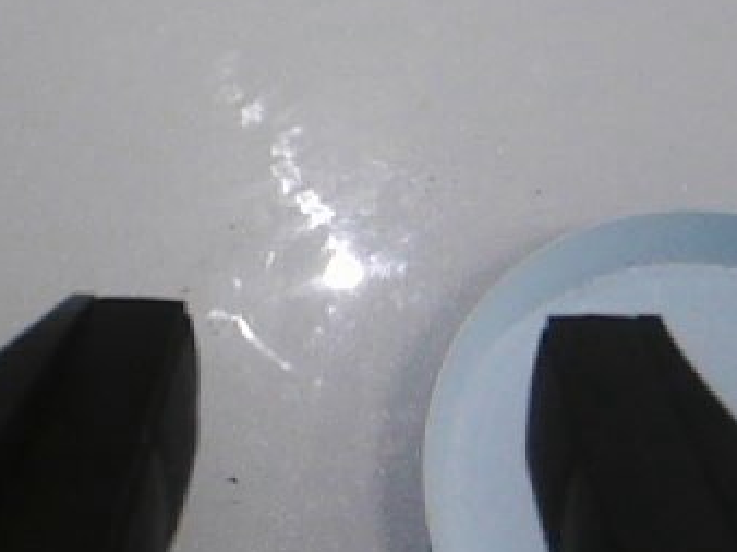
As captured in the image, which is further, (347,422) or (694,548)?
(347,422)

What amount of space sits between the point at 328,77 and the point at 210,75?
48mm

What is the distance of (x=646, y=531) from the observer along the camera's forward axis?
0.278 feet

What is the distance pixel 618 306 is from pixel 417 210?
0.256ft

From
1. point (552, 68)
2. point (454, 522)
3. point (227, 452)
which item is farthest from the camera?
point (552, 68)

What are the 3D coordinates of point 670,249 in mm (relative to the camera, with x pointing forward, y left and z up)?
(372, -104, 9)

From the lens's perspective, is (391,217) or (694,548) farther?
(391,217)

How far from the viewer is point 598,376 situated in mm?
103

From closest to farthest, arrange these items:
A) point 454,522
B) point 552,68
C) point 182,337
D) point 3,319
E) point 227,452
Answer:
point 182,337, point 454,522, point 227,452, point 3,319, point 552,68

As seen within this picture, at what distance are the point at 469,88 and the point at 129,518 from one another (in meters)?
0.347

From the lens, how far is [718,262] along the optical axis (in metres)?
0.373

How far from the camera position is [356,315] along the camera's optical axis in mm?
369

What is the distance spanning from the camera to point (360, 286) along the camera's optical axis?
14.73 inches

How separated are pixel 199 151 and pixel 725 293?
0.197 m

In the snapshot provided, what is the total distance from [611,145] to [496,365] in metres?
0.106

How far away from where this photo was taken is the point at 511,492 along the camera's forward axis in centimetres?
33.2

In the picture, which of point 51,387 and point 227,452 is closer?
point 51,387

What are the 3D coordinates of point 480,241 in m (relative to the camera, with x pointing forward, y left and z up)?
(0.382, -0.040, 0.012)

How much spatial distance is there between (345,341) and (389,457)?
42 millimetres

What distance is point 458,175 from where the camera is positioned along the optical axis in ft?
1.300

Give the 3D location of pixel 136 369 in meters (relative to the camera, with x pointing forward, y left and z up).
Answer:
(0.105, 0.022, -0.009)

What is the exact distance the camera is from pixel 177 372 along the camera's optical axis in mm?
108

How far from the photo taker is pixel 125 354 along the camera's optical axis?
0.107 meters
